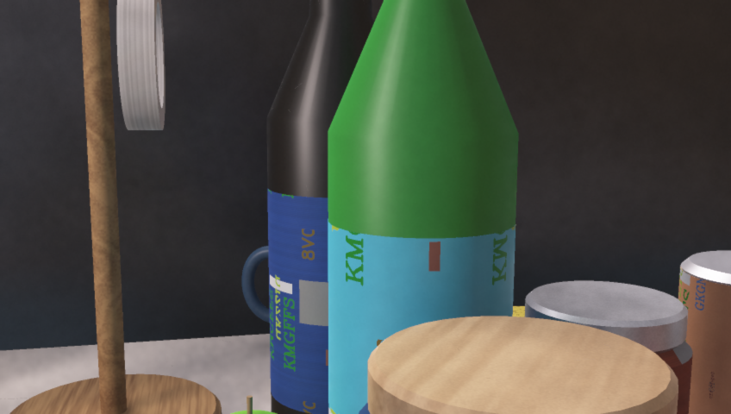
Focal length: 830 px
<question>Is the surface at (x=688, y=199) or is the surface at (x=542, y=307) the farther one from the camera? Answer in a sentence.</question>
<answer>Depth comparison of the surface at (x=688, y=199) and the surface at (x=542, y=307): the farther is the surface at (x=688, y=199).</answer>
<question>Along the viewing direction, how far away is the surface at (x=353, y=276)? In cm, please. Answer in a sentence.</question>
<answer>From where the picture was taken, the surface at (x=353, y=276) is about 31.4 centimetres away.</answer>
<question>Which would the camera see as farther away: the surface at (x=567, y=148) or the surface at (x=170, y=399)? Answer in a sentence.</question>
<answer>Between the surface at (x=170, y=399) and the surface at (x=567, y=148), the one that lies farther from the camera is the surface at (x=567, y=148).</answer>
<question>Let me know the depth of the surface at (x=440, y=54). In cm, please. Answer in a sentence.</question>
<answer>The surface at (x=440, y=54) lies at roughly 30.2 centimetres from the camera.</answer>
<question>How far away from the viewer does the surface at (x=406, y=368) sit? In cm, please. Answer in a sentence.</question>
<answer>Looking through the camera, the surface at (x=406, y=368) is about 21.4 centimetres away.</answer>
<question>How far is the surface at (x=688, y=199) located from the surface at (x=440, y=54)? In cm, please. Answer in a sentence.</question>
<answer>In the real scene, the surface at (x=688, y=199) and the surface at (x=440, y=54) are separated by 65.3 centimetres, point to point.</answer>
